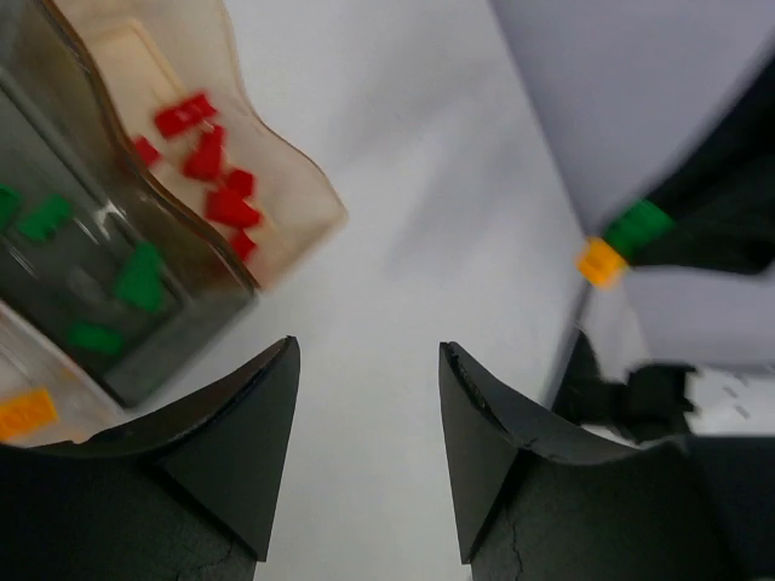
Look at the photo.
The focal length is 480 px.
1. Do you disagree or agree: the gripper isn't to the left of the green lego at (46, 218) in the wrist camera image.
agree
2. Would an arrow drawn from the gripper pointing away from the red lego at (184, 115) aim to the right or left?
right
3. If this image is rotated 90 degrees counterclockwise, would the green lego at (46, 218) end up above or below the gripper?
below
